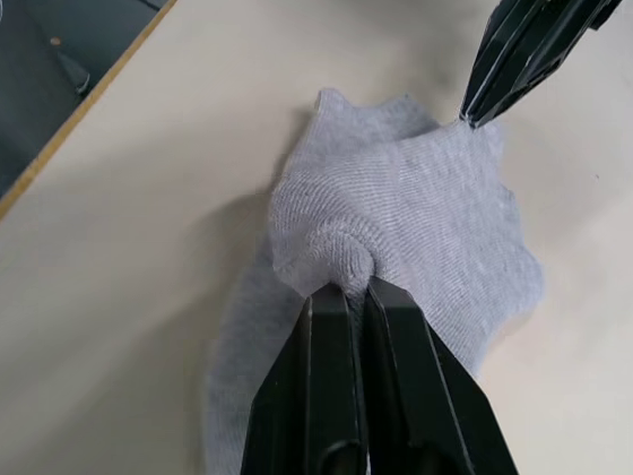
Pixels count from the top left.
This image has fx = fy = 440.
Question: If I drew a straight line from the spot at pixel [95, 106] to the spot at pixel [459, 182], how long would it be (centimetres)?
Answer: ~13.4 cm

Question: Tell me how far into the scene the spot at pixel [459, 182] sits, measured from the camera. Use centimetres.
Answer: ~17.2 cm

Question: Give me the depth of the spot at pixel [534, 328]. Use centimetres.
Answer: ~16.8 cm

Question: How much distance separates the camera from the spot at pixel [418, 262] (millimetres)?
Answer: ~135 mm

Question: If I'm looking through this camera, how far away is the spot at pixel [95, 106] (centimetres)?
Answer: ~14.8 cm

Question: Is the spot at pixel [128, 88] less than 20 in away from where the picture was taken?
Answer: Yep

